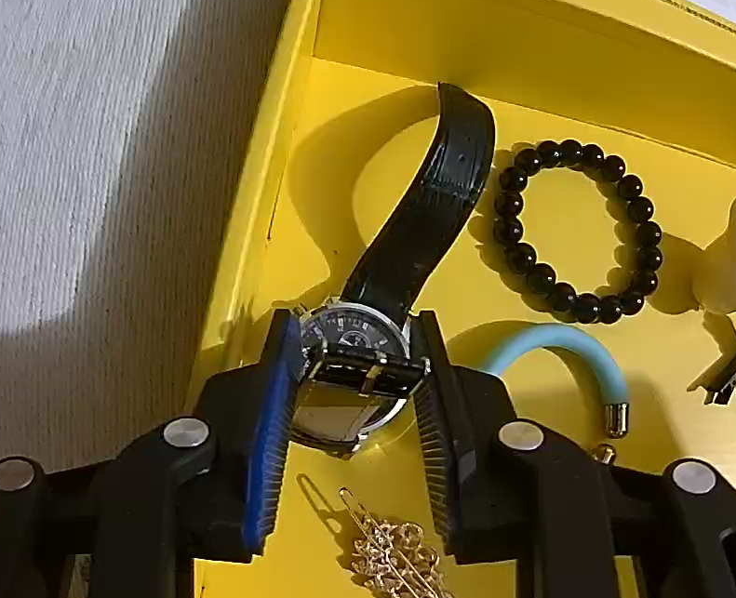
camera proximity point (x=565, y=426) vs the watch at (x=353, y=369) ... the watch at (x=353, y=369)
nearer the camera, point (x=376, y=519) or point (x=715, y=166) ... point (x=376, y=519)
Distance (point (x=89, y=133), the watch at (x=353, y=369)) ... 4.4 inches
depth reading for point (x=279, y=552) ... 6.1 inches
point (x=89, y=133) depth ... 6.2 inches
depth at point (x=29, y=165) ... 6.0 inches
